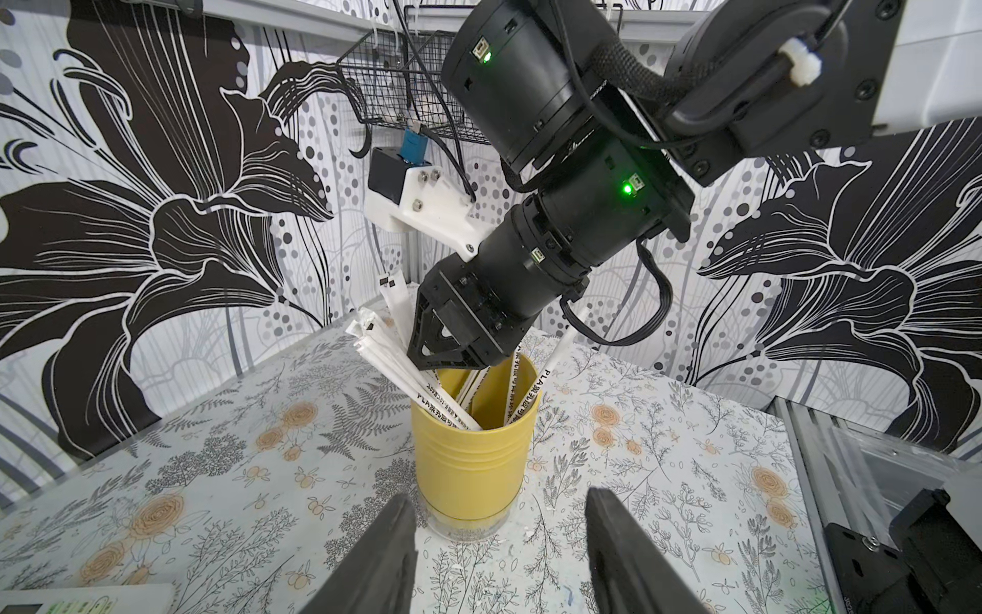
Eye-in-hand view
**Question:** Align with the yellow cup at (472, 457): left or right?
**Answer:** Hmm, left.

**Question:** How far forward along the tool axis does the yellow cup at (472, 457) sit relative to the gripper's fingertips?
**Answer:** Around 127 millimeters to go.

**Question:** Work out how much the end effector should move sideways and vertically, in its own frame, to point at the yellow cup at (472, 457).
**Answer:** Move 19 millimeters left and 126 millimeters down.

